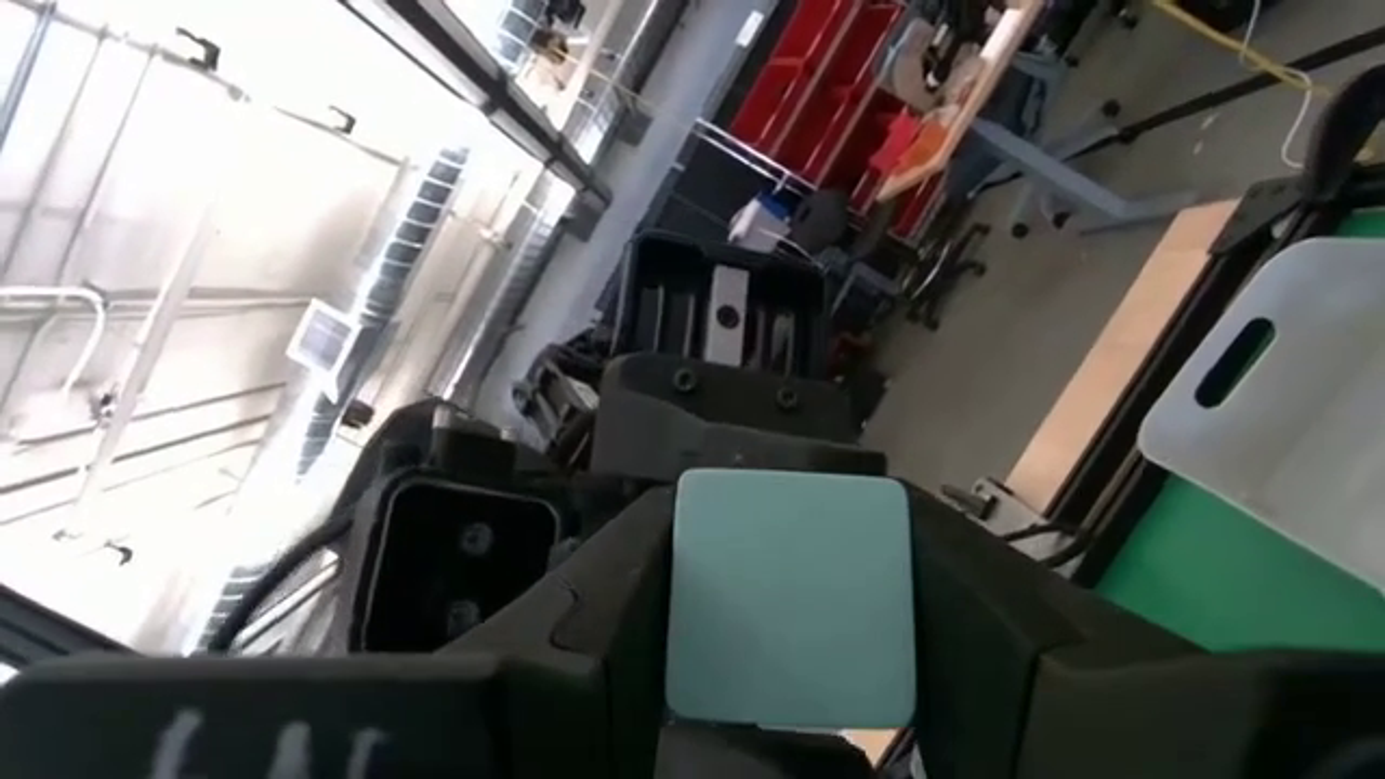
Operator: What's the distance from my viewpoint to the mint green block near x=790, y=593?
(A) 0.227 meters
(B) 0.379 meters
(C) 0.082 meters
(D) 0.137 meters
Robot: (C)
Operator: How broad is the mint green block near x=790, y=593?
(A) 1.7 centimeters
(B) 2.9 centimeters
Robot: (B)
